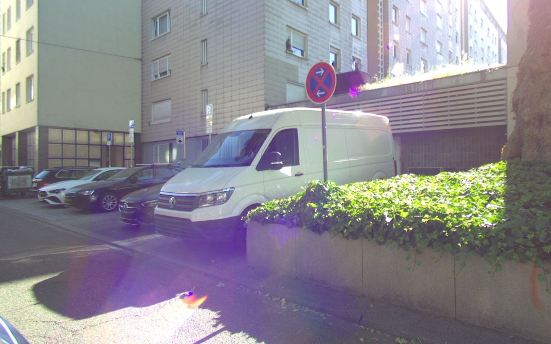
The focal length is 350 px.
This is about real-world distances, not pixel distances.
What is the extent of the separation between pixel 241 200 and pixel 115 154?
2531 cm

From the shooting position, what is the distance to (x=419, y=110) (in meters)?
13.1

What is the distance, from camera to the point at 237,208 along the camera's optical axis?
5674 millimetres

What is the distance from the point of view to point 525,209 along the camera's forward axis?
3.45m

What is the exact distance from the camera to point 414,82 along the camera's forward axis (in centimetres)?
1193

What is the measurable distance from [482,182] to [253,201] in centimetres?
347

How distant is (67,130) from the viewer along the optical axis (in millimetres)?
25485

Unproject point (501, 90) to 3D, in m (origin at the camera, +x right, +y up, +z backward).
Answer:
(7.64, 2.67, -11.55)

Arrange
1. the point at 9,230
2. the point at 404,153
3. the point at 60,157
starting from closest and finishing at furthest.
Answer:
the point at 9,230
the point at 404,153
the point at 60,157

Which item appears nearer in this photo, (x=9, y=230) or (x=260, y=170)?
(x=260, y=170)

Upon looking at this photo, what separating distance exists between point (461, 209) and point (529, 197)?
3.50 ft

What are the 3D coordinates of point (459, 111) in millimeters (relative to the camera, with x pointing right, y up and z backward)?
(5871, 1860, -10944)

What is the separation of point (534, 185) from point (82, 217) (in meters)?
11.2

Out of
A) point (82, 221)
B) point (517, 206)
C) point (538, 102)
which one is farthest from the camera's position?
point (82, 221)

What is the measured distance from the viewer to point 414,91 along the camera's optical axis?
39.0ft

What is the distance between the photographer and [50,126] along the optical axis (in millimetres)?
20959

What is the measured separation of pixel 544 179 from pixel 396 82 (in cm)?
864

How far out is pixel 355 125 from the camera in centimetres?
847

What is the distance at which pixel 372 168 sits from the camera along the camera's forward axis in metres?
8.85

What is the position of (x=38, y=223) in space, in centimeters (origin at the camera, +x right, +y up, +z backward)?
(-676, -141, -1049)

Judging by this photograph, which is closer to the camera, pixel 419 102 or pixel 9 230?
pixel 9 230

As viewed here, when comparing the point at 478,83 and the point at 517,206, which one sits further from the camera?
the point at 478,83

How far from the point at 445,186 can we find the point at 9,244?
8.19 meters
